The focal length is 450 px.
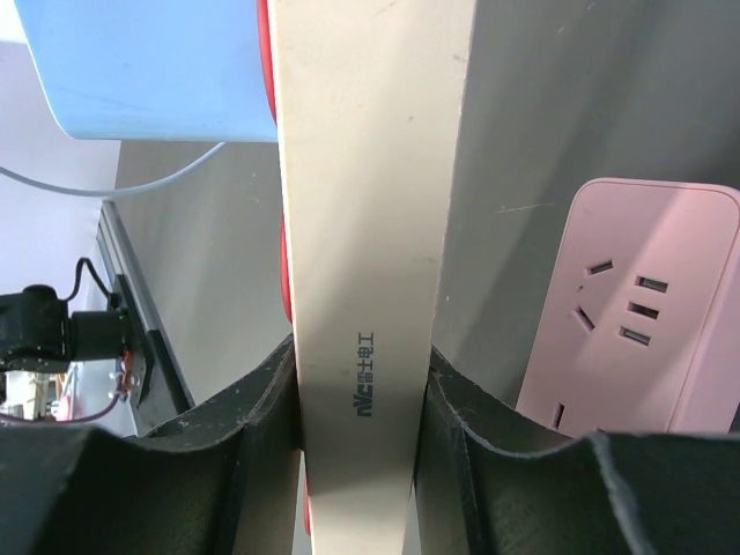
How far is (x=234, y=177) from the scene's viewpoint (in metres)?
0.358

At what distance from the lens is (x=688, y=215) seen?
0.322ft

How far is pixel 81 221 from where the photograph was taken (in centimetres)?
76.8

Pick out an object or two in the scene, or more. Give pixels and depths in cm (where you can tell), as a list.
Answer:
- blue plug (150,69)
- cream strip (371,231): 8.0 cm

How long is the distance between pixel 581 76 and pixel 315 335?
127 mm

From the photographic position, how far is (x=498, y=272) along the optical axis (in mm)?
172

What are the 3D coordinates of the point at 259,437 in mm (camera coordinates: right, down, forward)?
(-18, 26, 75)

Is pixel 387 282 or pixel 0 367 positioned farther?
pixel 0 367

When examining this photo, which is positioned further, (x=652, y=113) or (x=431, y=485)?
(x=652, y=113)

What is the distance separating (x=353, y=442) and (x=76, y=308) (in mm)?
915

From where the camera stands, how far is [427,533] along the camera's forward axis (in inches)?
4.02

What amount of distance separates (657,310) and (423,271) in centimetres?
5.9

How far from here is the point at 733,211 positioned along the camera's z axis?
0.299ft

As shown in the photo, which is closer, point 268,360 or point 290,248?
point 290,248

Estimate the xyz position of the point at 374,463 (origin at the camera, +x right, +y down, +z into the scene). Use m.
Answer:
(0.001, 0.046, 0.113)

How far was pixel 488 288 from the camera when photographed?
176 mm

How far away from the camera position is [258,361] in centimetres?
32.2

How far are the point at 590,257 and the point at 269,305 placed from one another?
0.753ft
